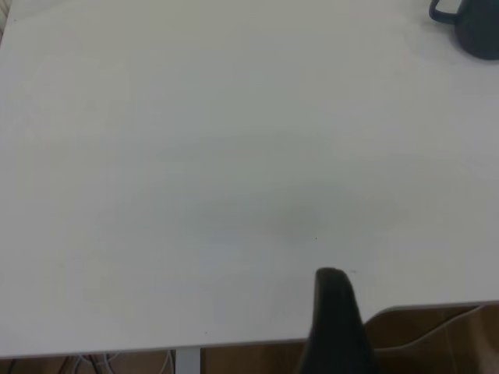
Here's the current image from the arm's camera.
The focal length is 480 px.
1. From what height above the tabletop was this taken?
The camera is at 47.6 cm.
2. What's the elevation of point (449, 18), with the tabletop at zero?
It's 2.5 cm up.
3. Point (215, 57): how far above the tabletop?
It's 0.0 cm up.
